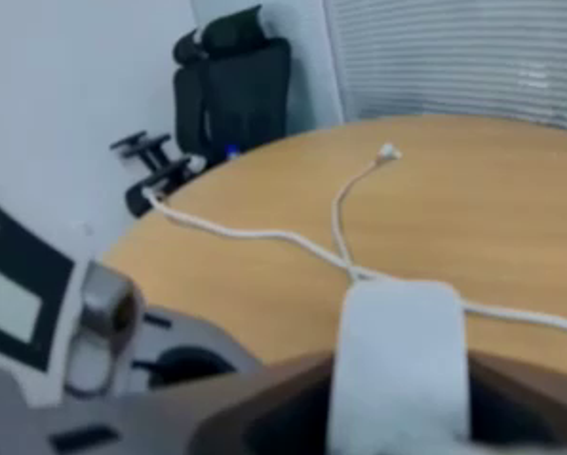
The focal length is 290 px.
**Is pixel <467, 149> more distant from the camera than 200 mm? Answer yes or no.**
yes

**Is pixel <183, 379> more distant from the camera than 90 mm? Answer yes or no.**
yes

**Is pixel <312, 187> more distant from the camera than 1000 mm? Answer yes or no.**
no

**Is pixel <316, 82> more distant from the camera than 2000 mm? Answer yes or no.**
no

